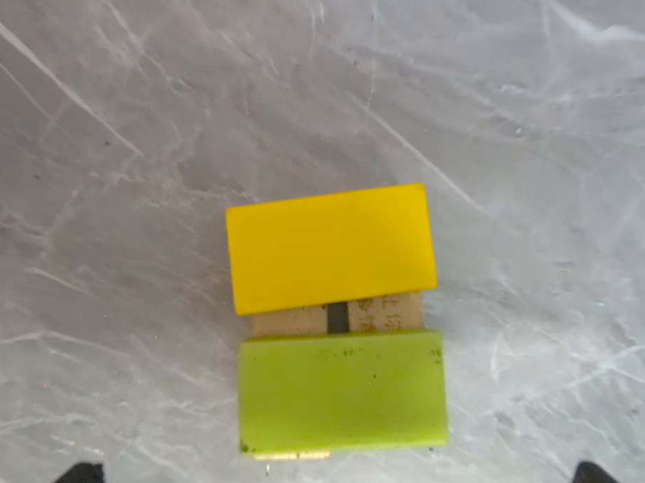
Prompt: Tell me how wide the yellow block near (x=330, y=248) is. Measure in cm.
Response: 3.0cm

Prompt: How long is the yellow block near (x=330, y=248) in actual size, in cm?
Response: 6.1cm

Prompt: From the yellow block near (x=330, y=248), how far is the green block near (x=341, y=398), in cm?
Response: 4.1cm

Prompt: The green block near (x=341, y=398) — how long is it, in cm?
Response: 6.1cm

